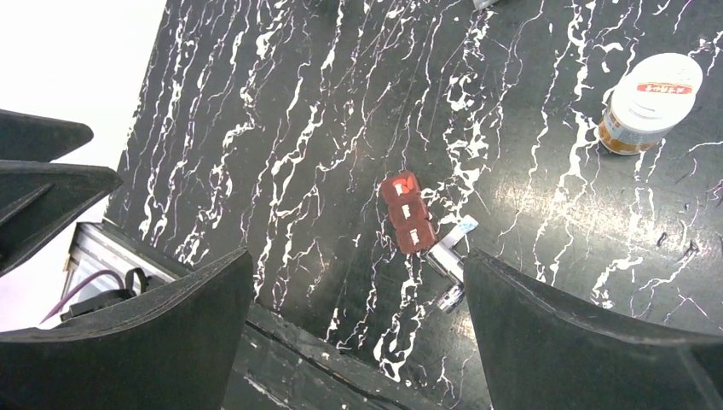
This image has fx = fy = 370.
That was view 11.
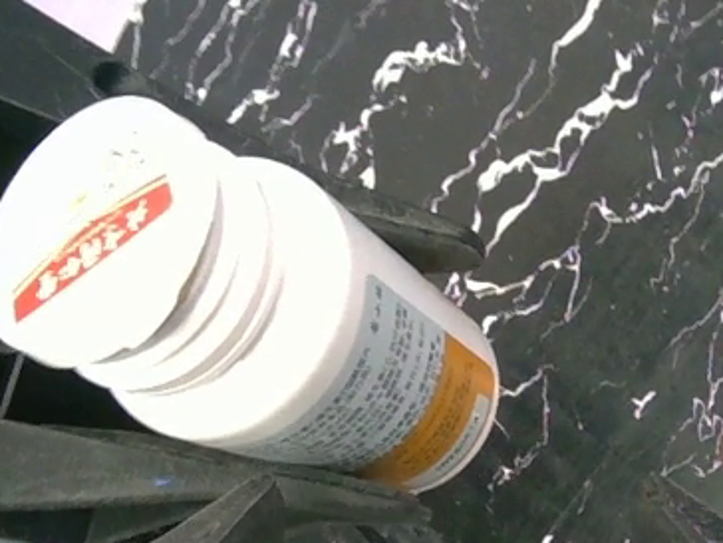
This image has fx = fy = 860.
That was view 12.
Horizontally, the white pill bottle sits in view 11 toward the right.
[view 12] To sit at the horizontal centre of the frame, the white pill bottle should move right.
